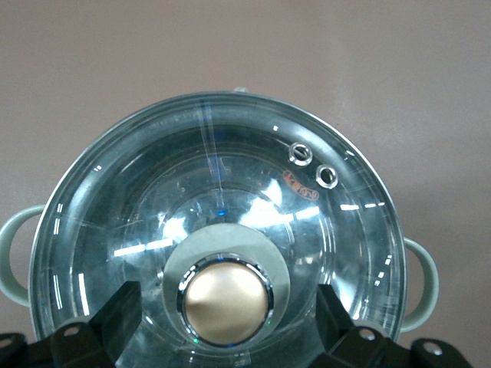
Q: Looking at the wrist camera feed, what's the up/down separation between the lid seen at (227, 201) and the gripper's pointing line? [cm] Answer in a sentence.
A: The gripper's vertical error to the lid seen at (227, 201), expressed in its own frame, is 5 centimetres up.
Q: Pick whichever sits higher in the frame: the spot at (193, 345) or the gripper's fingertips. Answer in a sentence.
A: The gripper's fingertips are higher in the frame.
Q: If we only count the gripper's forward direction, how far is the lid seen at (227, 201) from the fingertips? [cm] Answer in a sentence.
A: To be level with the lid seen at (227, 201), the gripper must still advance 4 centimetres.
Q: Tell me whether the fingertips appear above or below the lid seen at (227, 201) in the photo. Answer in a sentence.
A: In the photo, the fingertips are below the lid seen at (227, 201).
